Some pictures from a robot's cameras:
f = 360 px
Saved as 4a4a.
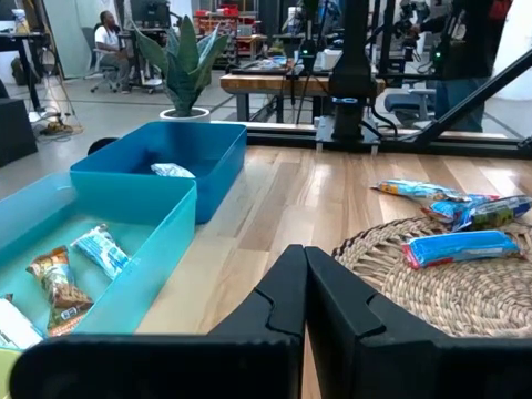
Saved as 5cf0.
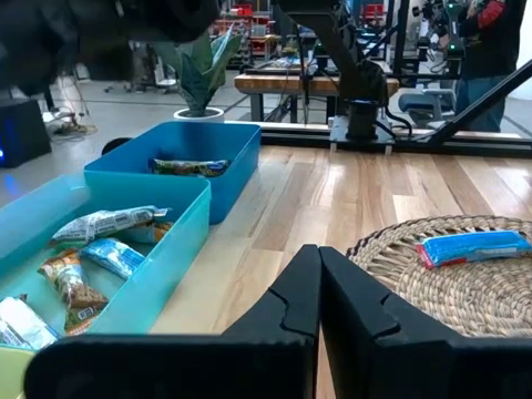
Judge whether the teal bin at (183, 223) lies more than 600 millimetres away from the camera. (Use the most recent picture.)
nope
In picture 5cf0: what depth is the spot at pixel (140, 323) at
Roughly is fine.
approx. 291 millimetres
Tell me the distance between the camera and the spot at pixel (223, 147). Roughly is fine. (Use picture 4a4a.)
approx. 670 millimetres
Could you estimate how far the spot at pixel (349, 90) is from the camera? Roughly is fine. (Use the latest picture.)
approx. 667 millimetres
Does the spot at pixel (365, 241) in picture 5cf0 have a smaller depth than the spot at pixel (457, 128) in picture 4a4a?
yep
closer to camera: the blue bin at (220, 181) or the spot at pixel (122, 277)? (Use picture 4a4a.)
the spot at pixel (122, 277)
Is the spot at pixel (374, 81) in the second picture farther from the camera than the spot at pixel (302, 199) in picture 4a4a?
yep
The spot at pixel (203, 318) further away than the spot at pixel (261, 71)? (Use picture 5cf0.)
nope
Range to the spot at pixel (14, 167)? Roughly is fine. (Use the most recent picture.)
approx. 3211 millimetres
